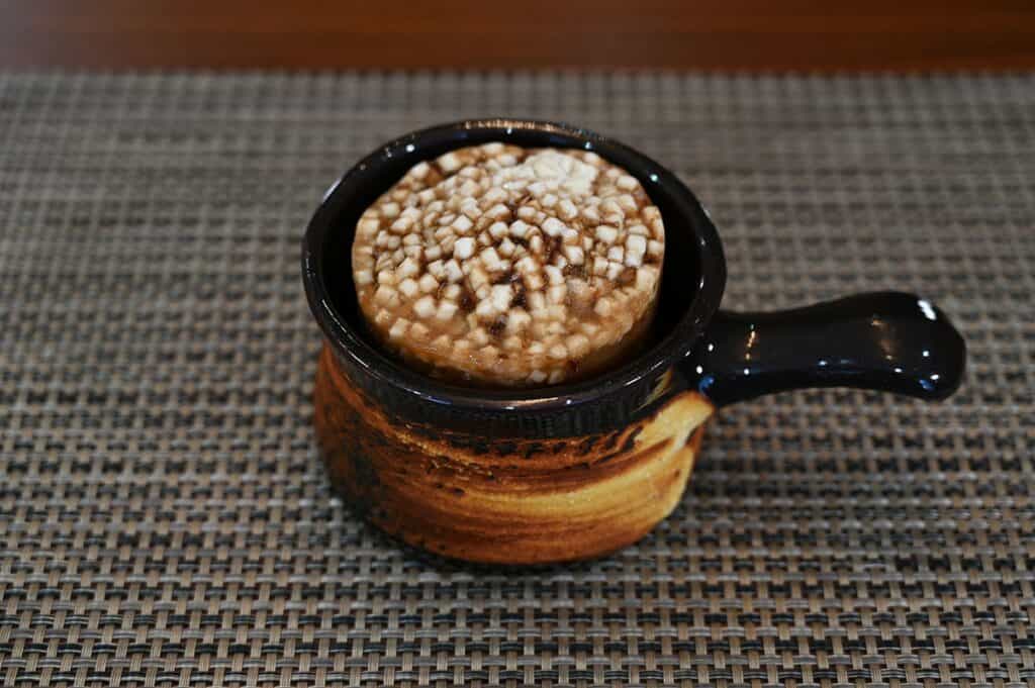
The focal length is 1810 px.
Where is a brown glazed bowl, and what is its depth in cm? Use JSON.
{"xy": [582, 424], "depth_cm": 45.5}
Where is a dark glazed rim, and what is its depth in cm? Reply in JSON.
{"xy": [523, 137], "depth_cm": 50.5}
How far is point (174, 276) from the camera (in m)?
0.58
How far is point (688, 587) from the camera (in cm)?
50.2
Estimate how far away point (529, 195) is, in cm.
47.8
